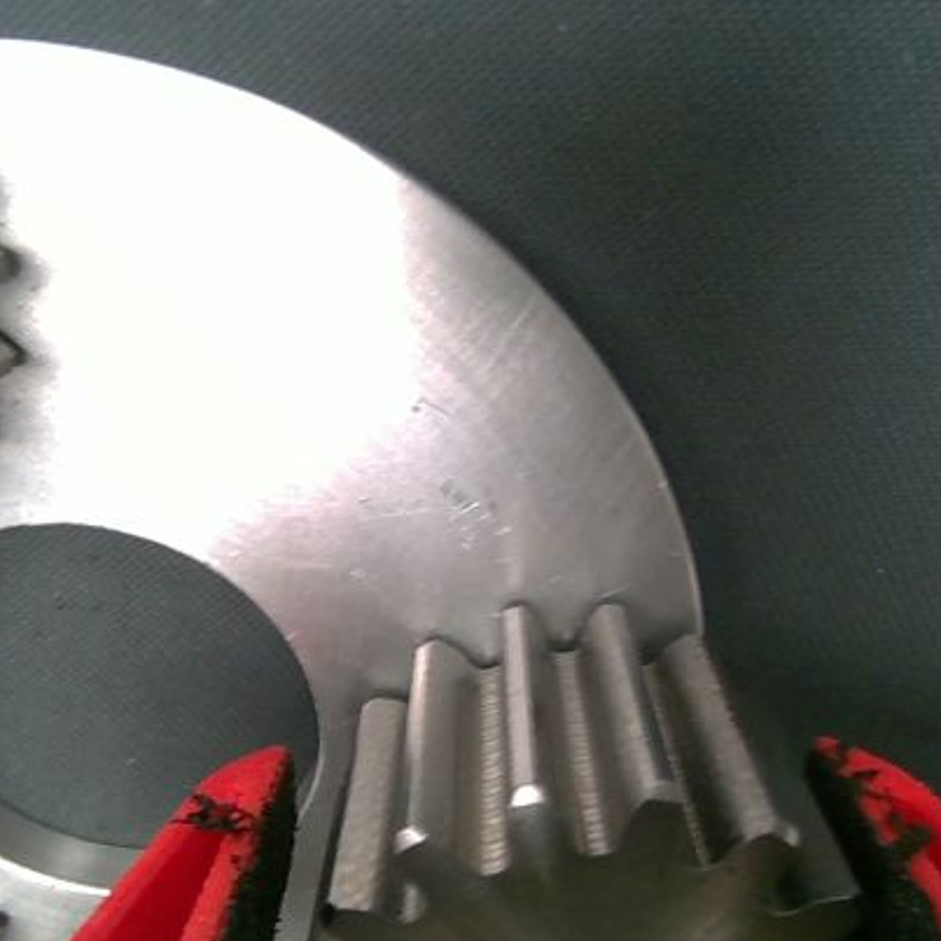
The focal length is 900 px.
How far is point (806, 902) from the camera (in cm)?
7.4
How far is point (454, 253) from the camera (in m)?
0.083
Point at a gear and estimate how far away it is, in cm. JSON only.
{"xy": [563, 921], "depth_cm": 7.4}
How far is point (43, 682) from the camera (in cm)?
10.8
